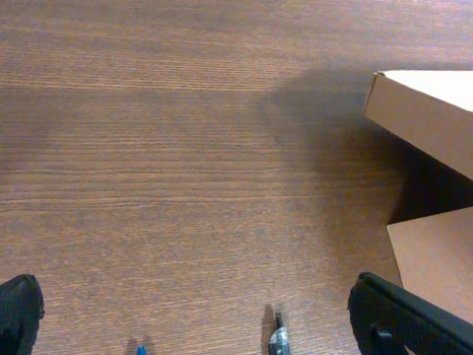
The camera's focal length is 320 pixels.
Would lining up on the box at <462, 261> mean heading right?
yes
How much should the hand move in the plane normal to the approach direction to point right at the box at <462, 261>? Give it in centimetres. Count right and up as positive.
(18.5, -7.9)
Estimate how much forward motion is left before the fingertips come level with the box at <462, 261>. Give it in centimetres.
10.4
